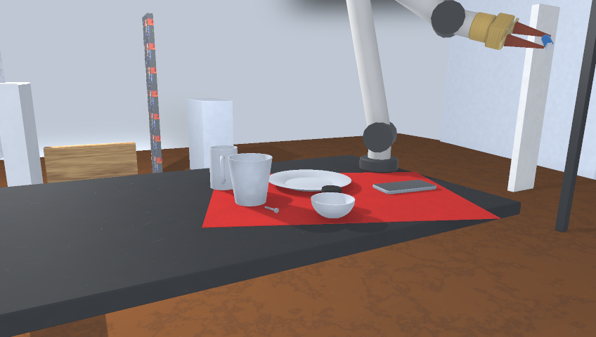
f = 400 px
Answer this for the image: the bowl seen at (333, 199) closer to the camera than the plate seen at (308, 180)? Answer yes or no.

yes

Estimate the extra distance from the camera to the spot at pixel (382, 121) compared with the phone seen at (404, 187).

6.7 in

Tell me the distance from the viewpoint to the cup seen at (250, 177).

30.6 in

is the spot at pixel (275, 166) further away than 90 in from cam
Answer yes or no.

no

